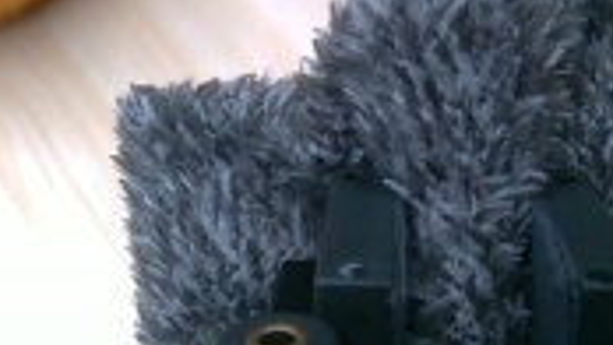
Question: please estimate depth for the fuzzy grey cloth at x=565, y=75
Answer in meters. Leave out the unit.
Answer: 0.087

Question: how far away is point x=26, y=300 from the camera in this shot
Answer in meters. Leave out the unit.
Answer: 0.214

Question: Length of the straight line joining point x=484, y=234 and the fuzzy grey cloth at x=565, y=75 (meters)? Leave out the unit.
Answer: 0.021

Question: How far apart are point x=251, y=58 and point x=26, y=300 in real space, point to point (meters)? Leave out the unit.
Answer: 0.099

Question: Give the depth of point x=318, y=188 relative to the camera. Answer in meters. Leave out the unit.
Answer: 0.089

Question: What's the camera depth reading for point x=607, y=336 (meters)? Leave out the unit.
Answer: 0.070

